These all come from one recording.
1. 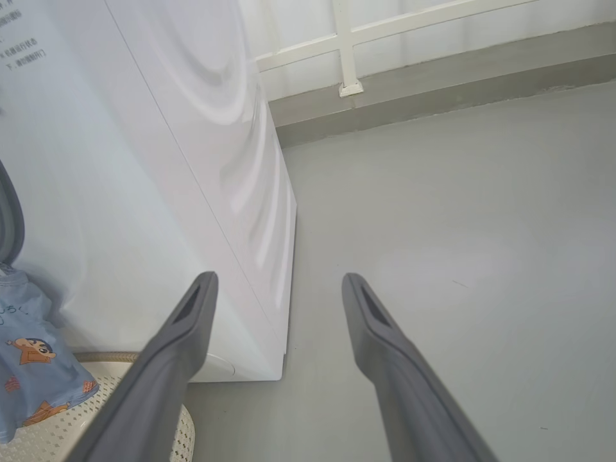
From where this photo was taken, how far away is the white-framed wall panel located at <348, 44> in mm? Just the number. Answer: 1027
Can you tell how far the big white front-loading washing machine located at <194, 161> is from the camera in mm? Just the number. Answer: 291
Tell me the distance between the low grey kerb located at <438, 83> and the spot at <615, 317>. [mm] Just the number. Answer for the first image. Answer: 787
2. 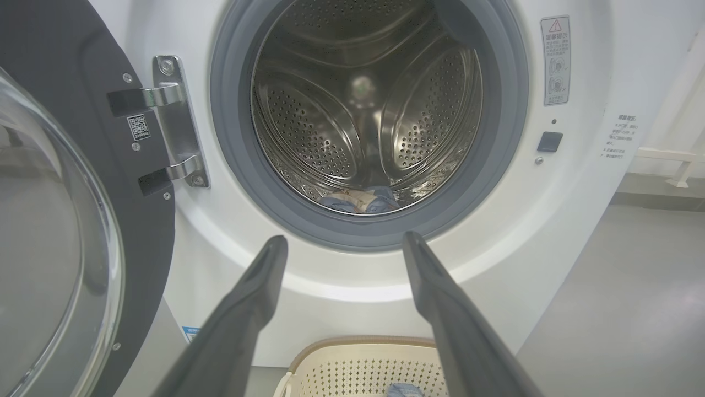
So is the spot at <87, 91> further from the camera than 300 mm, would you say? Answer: No
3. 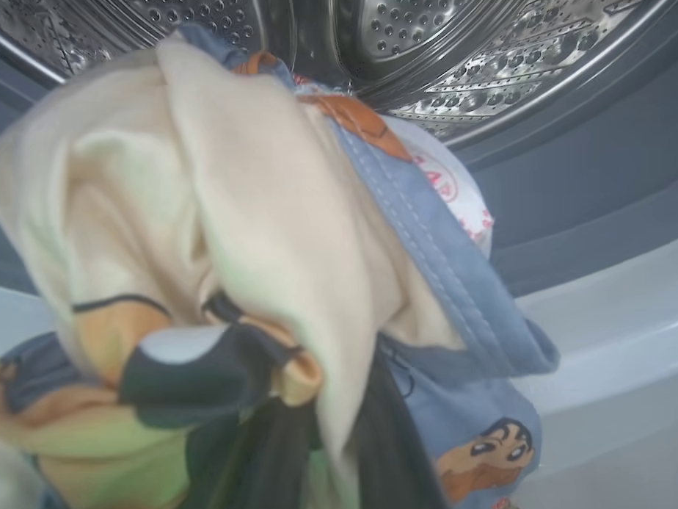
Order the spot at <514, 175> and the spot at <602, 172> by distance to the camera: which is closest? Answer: spot at <602, 172>
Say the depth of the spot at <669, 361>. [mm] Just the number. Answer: 156
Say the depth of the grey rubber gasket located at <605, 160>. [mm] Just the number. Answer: 123
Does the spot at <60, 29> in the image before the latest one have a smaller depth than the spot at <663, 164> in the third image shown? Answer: No
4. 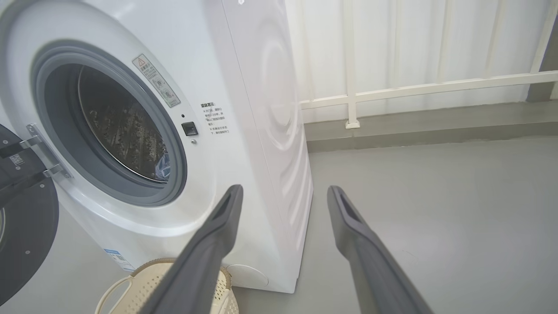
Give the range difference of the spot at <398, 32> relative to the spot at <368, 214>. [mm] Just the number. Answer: 224
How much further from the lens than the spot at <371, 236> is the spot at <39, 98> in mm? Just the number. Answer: 313
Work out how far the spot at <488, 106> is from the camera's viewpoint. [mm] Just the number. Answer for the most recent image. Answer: 1104
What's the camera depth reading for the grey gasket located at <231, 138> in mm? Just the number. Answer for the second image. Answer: 302
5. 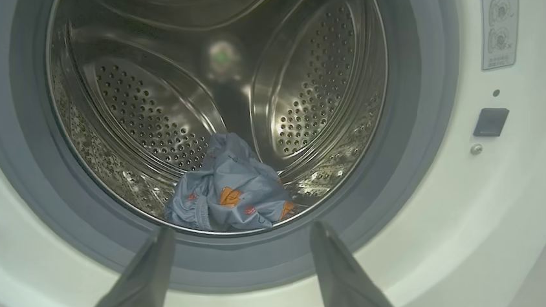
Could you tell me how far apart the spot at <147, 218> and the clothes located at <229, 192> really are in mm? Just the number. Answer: 100
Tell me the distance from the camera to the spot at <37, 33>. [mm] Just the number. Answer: 241
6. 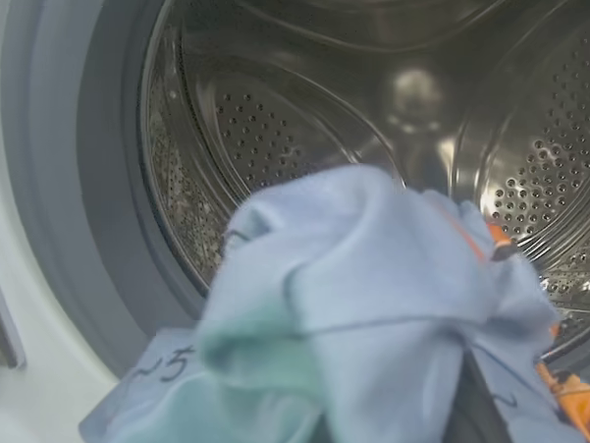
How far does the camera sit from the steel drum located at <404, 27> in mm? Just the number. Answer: 503
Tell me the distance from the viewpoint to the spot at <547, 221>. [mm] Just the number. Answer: 559
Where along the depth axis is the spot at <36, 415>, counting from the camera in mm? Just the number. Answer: 271
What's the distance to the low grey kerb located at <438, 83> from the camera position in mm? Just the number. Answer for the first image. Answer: 1011
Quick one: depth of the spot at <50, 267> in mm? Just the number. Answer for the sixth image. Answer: 231
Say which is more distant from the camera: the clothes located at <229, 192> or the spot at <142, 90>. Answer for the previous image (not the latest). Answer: spot at <142, 90>
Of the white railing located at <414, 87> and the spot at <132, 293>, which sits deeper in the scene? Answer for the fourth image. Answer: white railing located at <414, 87>
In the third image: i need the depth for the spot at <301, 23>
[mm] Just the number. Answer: 381
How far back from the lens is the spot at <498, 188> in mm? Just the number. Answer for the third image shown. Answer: 142
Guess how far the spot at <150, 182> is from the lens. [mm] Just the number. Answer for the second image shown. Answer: 265
